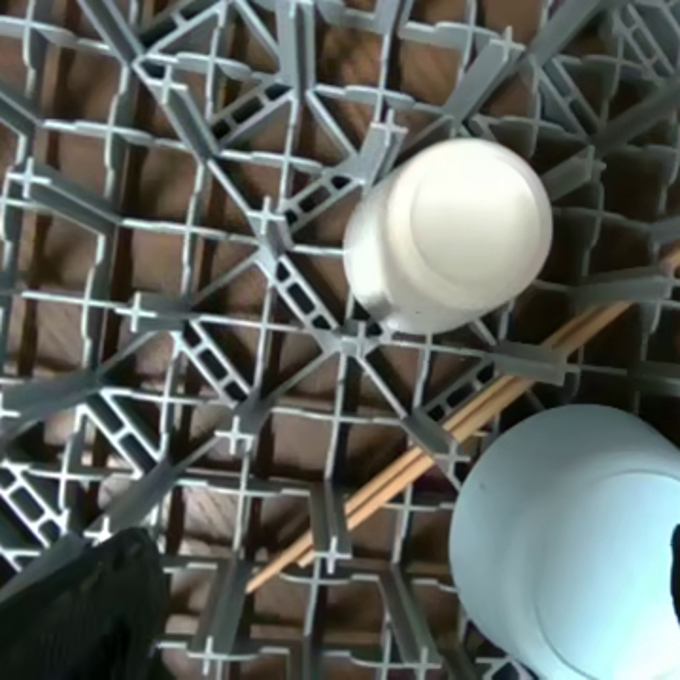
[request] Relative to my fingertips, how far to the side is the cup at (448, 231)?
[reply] My estimate is 1.4cm right.
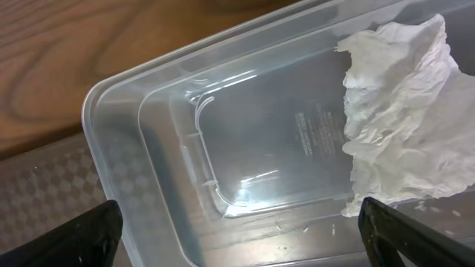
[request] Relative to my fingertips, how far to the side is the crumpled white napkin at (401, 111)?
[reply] My estimate is 10.4cm right.
